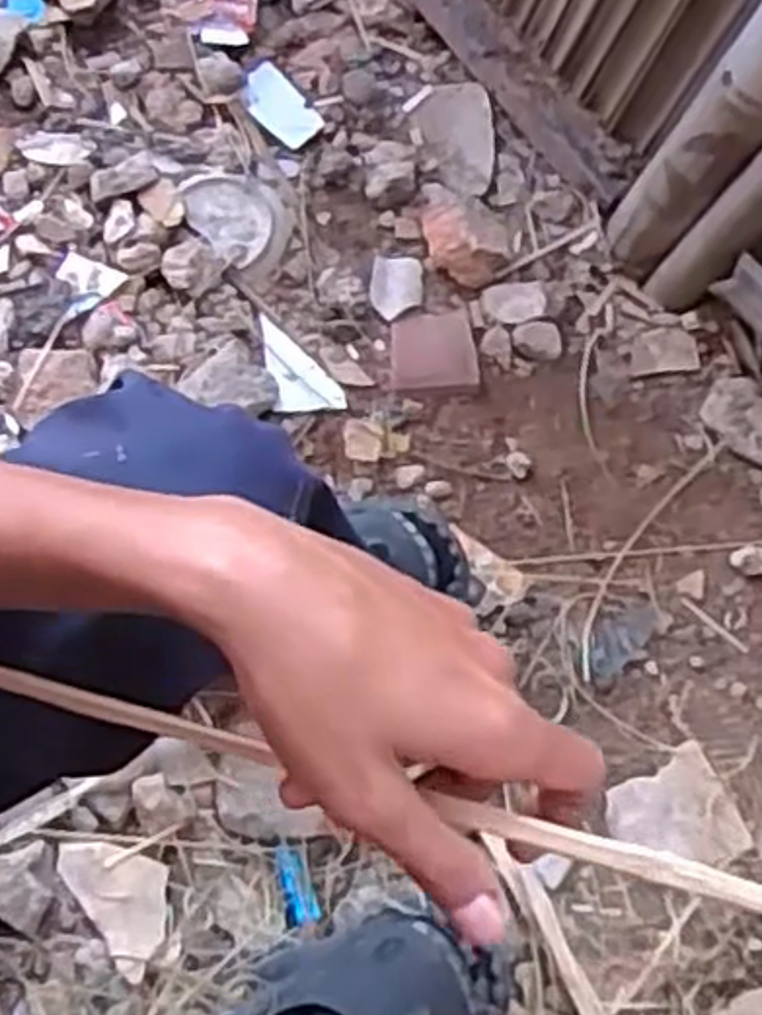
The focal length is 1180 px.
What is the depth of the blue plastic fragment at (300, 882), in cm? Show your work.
Edges: (286, 844), (306, 927)
Actual span ≈ 6.9 cm
Span in the image = √((306 − 286)² + (927 − 844)²) = 85 px
Distance = focal length × actual span / span in the image = 1180 × 6.9 / 85 = 95.8 cm
